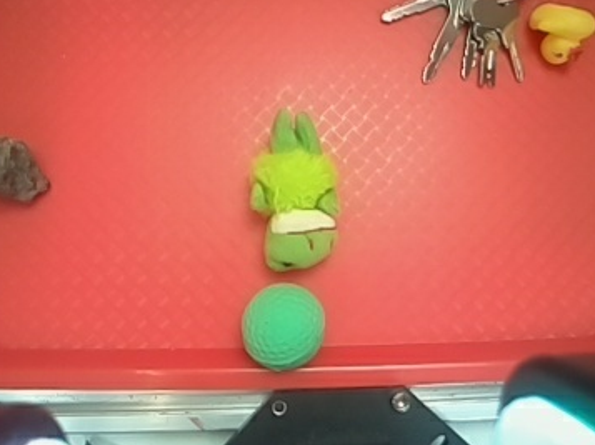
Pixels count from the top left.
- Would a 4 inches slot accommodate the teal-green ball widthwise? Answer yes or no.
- yes
